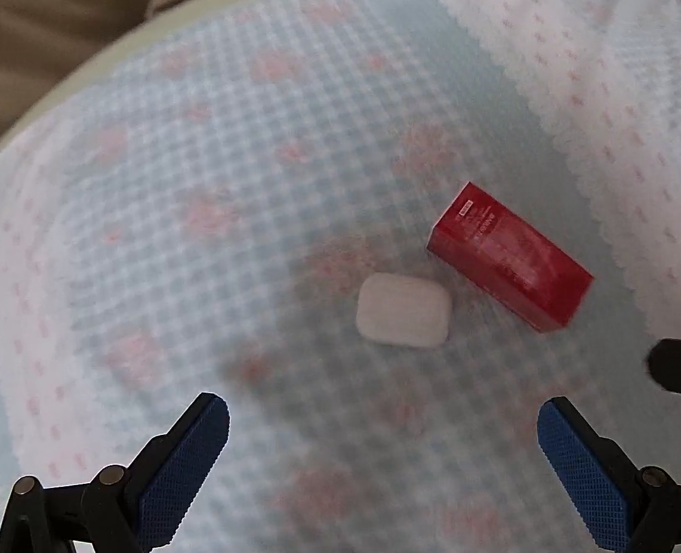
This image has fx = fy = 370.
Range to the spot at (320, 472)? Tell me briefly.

199 mm or so.

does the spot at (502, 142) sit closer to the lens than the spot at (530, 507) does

nope

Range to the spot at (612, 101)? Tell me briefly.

Around 248 mm.

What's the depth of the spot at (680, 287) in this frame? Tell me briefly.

I'd estimate 200 mm.

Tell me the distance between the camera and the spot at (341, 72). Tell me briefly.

About 279 mm.

